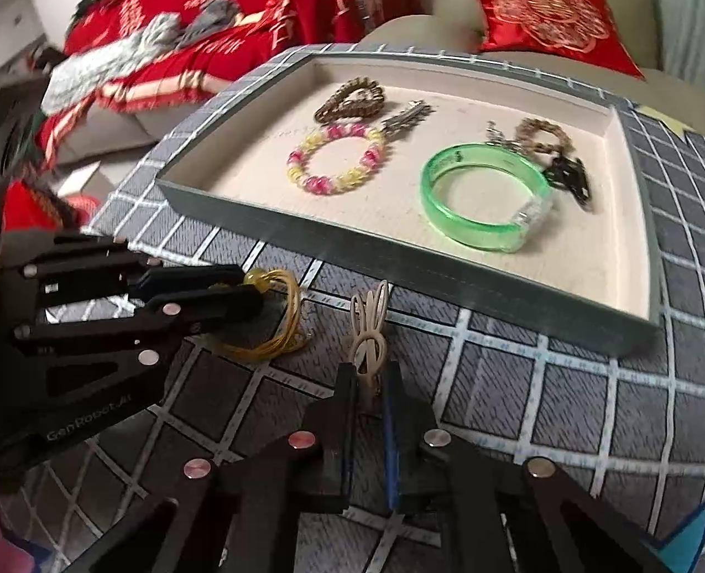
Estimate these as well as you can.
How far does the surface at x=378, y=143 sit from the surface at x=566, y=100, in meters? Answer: 0.166 meters
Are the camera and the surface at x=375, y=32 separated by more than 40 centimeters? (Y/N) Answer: Y
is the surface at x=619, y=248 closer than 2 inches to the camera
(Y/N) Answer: N
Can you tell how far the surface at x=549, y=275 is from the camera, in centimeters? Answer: 15.0 centimeters
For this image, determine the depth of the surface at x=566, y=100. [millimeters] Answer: 205 millimeters
